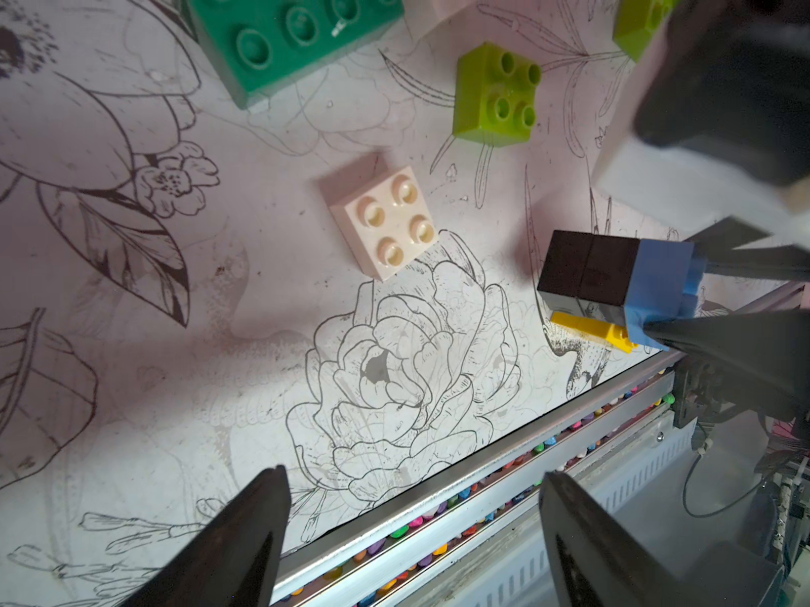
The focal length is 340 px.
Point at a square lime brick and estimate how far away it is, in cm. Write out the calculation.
Pixel: (499, 77)
Edge pixels: (456, 90), (534, 99)
Span in pixels = √((534 − 456)² + (99 − 90)²) = 79 px
Real span ≈ 3.6 cm
Depth = focal length × real span ÷ span in pixels = 340 × 3.6 ÷ 79 = 15.5 cm
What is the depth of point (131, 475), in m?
0.120
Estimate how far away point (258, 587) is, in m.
0.077
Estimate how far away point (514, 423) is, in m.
0.226
